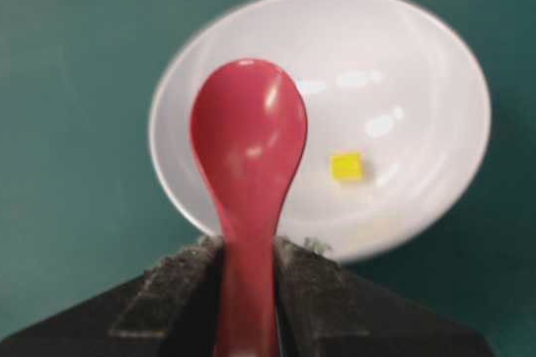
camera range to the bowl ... 33.2 cm
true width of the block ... 1.7 cm
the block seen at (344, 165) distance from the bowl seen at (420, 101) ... 5.1 cm
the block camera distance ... 33.8 cm
